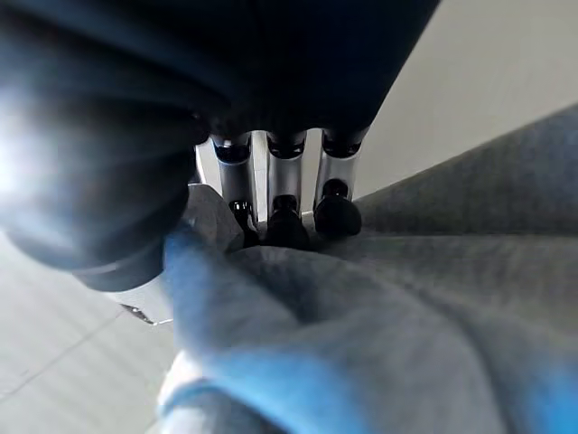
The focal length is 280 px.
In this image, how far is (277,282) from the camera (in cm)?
8.6

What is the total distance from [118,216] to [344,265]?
64 millimetres

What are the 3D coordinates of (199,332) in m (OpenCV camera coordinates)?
(-0.019, 0.026, 0.072)

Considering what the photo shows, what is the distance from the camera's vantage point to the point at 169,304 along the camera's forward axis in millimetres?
95

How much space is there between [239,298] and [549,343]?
73mm

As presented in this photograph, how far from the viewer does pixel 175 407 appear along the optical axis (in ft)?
0.223

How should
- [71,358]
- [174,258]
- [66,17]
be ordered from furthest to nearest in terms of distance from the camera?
[71,358] → [174,258] → [66,17]

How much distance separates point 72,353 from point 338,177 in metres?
1.043

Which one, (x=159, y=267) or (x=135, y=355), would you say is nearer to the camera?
(x=159, y=267)

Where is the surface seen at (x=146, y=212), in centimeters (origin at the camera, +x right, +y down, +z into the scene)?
(-3.1, -0.4, 6.9)

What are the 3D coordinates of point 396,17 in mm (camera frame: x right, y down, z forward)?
(26, -46, 62)

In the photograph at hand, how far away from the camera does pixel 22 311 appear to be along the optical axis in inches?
31.28

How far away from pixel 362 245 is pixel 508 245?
0.157ft

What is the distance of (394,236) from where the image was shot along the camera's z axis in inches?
4.61

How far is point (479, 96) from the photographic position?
1.613ft

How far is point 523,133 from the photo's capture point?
113 mm

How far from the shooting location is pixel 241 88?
2.78 inches

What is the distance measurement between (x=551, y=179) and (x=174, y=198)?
0.439ft

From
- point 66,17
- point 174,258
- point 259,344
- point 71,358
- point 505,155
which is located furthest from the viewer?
point 71,358

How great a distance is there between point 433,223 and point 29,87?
0.138 metres

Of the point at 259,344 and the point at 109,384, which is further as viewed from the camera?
the point at 109,384

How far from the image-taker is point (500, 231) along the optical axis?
112mm

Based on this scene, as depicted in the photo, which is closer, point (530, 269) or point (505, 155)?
point (530, 269)
